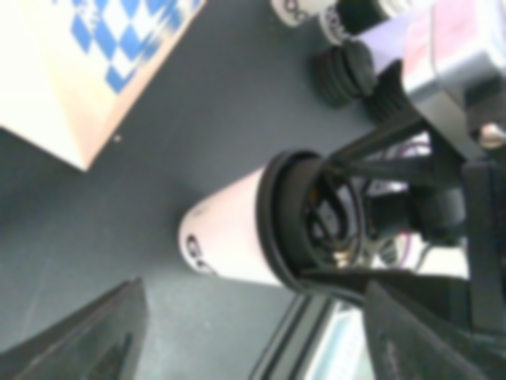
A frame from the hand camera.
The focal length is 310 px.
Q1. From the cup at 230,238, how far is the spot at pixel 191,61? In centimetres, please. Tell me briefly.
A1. Roughly 19.4 centimeters.

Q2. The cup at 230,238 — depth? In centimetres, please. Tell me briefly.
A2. I'd estimate 19.0 centimeters.

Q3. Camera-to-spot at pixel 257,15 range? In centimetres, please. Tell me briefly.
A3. Its depth is about 39.0 centimeters.

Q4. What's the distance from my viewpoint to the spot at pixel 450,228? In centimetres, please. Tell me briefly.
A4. It's 34.8 centimeters away.

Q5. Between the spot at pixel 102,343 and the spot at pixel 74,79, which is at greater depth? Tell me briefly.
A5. That would be the spot at pixel 74,79.

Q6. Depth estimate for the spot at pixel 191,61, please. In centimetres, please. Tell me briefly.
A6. That's 29.8 centimeters.

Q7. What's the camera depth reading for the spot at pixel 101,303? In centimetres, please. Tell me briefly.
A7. Maybe 7.4 centimeters.

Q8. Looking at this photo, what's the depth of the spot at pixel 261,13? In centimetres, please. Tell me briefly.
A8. 39.4 centimeters from the camera.

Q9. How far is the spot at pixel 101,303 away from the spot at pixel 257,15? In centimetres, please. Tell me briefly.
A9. Roughly 40.4 centimeters in a straight line.

